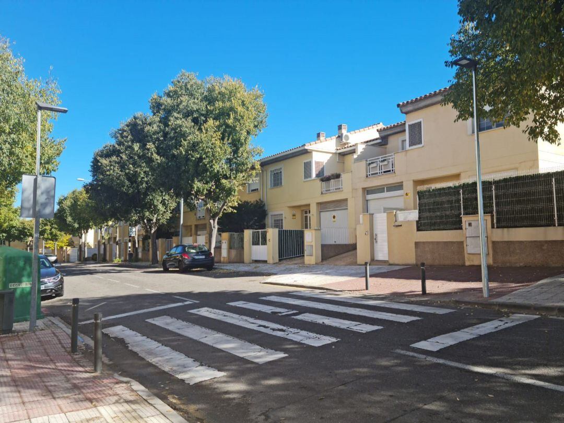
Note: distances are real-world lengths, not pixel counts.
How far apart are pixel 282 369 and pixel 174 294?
833 cm

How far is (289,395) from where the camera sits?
4652 millimetres

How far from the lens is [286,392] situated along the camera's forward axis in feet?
15.5

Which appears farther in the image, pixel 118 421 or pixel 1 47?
pixel 1 47

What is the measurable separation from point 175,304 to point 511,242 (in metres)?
11.3

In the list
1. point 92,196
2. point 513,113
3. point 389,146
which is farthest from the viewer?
point 92,196

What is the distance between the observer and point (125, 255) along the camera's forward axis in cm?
5009

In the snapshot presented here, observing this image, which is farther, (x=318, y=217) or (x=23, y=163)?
(x=318, y=217)

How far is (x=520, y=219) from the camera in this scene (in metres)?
14.6

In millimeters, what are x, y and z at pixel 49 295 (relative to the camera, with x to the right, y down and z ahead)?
(-7307, 2638, 13367)

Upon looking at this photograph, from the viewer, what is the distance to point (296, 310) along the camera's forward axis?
31.1 ft

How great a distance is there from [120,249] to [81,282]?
35.9m

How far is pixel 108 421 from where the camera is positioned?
160 inches

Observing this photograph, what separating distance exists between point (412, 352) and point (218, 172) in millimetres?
18423

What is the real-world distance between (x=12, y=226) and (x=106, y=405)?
5833 cm

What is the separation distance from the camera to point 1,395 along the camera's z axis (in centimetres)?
482

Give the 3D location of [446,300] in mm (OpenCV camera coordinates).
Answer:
(3974, 2148, 10242)

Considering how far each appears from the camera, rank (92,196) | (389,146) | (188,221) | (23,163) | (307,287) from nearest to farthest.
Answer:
1. (307,287)
2. (23,163)
3. (389,146)
4. (92,196)
5. (188,221)

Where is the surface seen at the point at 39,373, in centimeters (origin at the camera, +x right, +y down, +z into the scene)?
(-325, 217, 570)

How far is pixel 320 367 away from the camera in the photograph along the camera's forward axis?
5.46 meters

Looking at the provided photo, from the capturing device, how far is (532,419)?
12.2 ft

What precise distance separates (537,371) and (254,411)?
10.8ft

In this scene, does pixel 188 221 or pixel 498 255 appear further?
pixel 188 221
